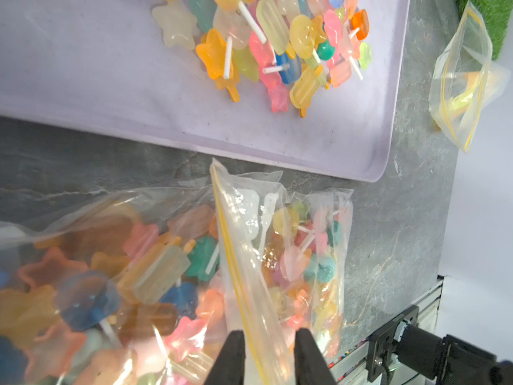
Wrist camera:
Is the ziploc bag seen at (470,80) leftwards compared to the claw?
no
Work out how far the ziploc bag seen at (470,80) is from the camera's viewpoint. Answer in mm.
approx. 320 mm
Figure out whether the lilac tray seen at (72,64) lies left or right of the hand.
left
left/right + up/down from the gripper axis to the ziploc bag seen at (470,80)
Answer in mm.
right: 278 mm and up: 88 mm
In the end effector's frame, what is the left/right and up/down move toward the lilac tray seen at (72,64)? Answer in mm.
left: 77 mm and up: 94 mm
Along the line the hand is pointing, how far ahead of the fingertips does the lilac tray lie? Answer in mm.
approx. 47 mm
